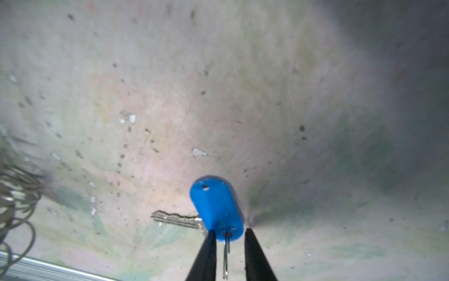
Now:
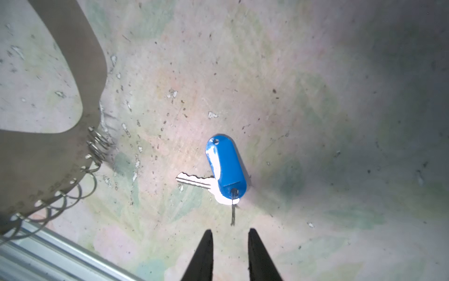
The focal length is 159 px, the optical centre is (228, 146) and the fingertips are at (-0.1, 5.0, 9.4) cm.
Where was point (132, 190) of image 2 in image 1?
[94, 222]
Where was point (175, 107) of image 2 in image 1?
[136, 138]
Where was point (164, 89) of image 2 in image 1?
[112, 110]
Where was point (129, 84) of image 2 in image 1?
[40, 96]
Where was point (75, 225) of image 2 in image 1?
[31, 247]
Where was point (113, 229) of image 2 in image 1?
[81, 251]
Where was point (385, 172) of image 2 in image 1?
[409, 222]
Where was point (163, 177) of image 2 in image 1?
[134, 213]
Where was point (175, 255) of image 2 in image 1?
[160, 269]
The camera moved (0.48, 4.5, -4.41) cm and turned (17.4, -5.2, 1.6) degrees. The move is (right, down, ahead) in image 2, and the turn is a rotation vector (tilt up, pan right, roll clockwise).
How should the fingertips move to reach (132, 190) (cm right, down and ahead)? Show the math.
In image 1: (94, 222)
Lens distortion: small
Corrected for the turn = (94, 222) rotated by (-17.4, 5.2, -1.6) degrees = (94, 289)
Disparity in y = 289 − 190 = 99 px
Pixels from centre = 289 − 146 = 143 px
Depth = (focal length × move down − pixels from centre × move ahead) ÷ disparity = (159 × 4.5 − 143 × (-4.41)) ÷ 99 = (715.5 − (-630.63)) ÷ 99 = 1346.13 ÷ 99 = 13.6 cm
Right of the camera ≈ -8.3 cm
Down from the camera ≈ 3.5 cm
From the fingertips = (right, down, depth) − fingertips = (-8.3, 3.5, 13.6) − (-0.1, 5.0, 9.4) = (-8.2, -1.5, 4.2) cm
Between the fingers? no
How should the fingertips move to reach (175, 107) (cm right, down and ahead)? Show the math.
In image 1: (136, 138)
Lens distortion: small
Corrected for the turn = (136, 138) rotated by (-17.4, 5.2, -1.6) degrees = (152, 189)
Disparity in y = 189 − 107 = 82 px
Pixels from centre = 189 − 146 = 43 px
Depth = (focal length × move down − pixels from centre × move ahead) ÷ disparity = (159 × 4.5 − 43 × (-4.41)) ÷ 82 = (715.5 − (-189.63)) ÷ 82 = 905.13 ÷ 82 = 11.0 cm
Right of the camera ≈ -3.7 cm
Down from the camera ≈ -2.5 cm
From the fingertips = (right, down, depth) − fingertips = (-3.7, -2.5, 11.0) − (-0.1, 5.0, 9.4) = (-3.6, -7.5, 1.6) cm
Between the fingers? no
